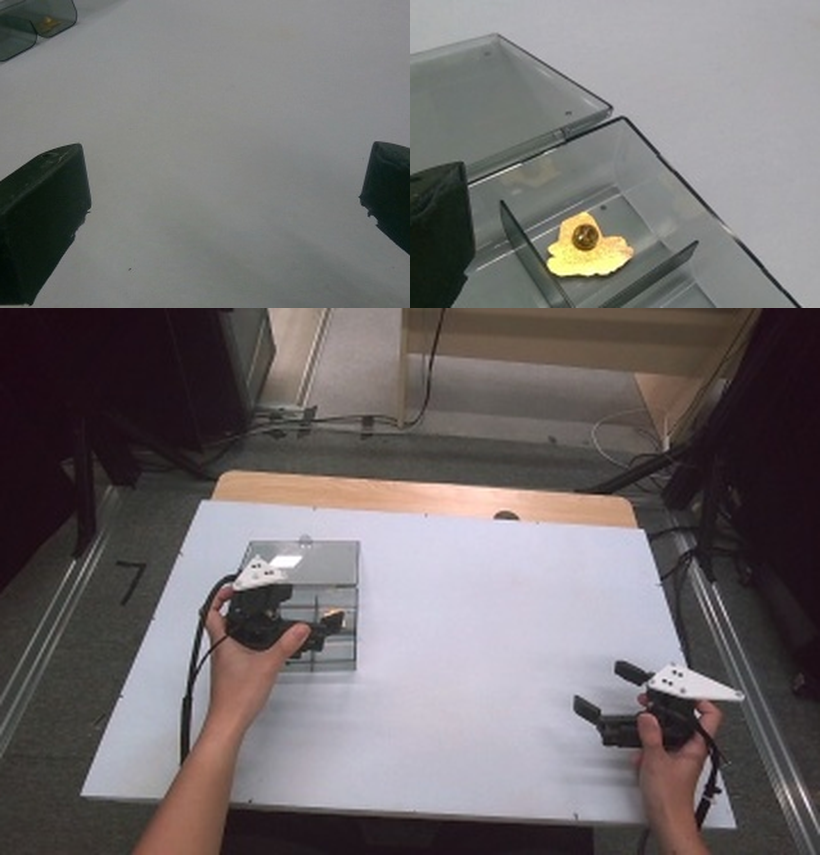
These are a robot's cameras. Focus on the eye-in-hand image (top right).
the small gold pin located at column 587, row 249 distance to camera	19 cm
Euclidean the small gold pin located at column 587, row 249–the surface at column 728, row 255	6 cm
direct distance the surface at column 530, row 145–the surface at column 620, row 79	12 cm
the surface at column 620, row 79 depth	28 cm
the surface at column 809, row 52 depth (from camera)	34 cm
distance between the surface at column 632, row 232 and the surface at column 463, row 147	10 cm
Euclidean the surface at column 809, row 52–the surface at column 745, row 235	20 cm
